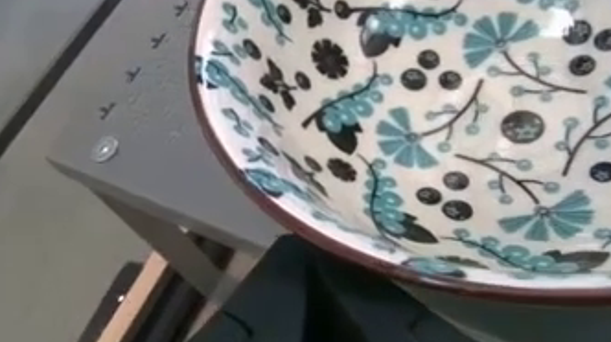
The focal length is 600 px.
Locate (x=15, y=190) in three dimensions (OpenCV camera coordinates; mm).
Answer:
(-773, 52, 1524)

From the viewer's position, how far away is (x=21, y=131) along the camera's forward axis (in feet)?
5.411

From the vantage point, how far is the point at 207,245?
0.964 feet

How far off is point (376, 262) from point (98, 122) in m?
0.136

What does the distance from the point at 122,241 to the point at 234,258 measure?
109.8 centimetres

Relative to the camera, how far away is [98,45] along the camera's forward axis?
175.3 centimetres

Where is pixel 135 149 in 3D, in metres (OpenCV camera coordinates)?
(-0.052, -0.006, 0.179)

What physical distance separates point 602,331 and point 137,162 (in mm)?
126

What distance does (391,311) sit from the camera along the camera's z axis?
75mm

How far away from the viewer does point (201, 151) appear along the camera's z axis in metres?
0.171

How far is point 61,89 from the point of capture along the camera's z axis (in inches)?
66.83

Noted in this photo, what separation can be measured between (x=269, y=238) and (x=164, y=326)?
0.545 ft

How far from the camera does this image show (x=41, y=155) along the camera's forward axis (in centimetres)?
157.0

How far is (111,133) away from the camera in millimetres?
186

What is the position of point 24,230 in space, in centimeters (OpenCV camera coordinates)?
(-70.4, 15.1, 143.8)

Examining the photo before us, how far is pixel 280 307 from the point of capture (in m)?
0.075

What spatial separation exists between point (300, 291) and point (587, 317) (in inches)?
2.83
